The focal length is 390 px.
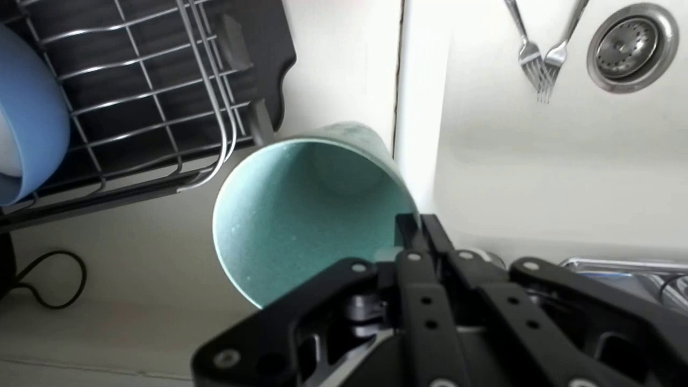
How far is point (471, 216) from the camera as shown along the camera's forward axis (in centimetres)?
60.5

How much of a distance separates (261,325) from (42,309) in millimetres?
578

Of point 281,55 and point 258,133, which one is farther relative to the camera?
point 281,55

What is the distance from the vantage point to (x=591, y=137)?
1.879 ft

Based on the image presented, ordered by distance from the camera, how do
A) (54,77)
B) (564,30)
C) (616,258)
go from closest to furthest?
(54,77) → (616,258) → (564,30)

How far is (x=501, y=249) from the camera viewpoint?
439mm

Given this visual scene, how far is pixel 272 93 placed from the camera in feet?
1.248

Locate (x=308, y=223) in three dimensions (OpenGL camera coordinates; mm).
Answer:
(-23, -16, -238)

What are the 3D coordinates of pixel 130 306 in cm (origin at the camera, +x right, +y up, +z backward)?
(-28.5, -14.5, -52.1)

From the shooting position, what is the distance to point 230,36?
273 mm

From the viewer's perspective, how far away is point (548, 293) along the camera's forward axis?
11.2cm

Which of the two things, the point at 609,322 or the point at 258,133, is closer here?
the point at 609,322

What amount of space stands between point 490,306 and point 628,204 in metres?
0.632

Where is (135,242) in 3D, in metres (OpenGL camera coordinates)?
(-0.261, -0.057, -0.487)

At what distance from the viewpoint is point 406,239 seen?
147mm

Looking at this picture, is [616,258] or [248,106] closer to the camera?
[248,106]

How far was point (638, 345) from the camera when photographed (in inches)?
3.79

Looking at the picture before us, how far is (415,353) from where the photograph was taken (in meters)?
0.078

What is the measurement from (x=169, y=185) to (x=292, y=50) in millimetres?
169

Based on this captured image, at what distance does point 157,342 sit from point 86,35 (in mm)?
344

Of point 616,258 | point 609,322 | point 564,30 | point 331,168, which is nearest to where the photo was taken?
point 609,322

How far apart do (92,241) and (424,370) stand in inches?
21.13

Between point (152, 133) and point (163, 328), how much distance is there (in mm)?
253
